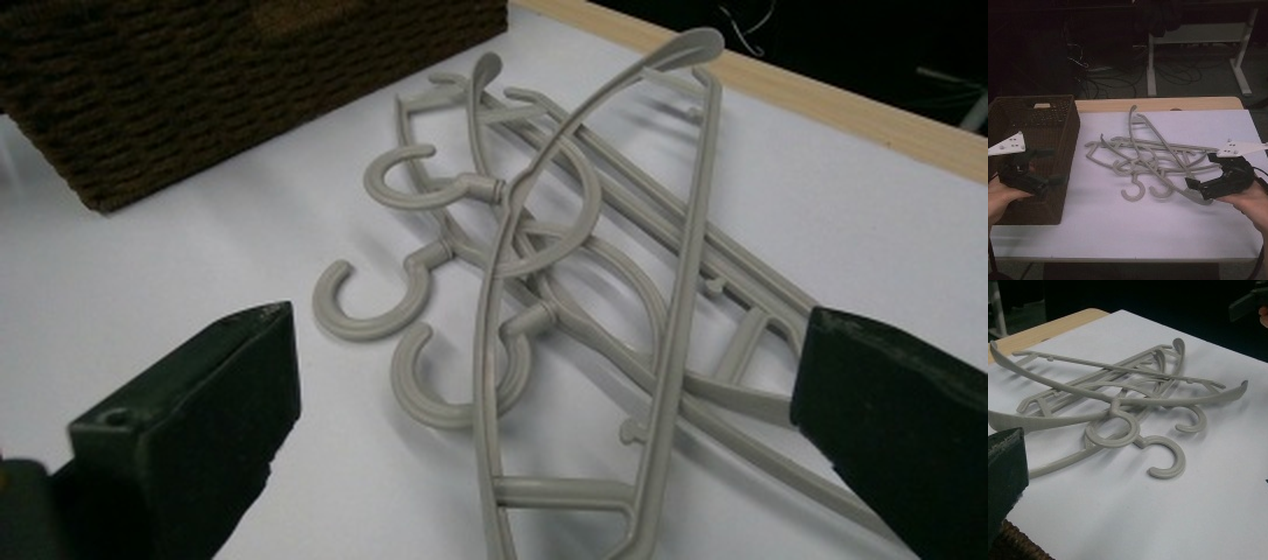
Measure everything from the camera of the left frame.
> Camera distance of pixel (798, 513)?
Roughly 7.8 inches
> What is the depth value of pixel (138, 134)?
Roughly 13.0 inches
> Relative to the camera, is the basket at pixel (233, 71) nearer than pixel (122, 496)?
No
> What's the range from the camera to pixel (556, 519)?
Roughly 8.0 inches
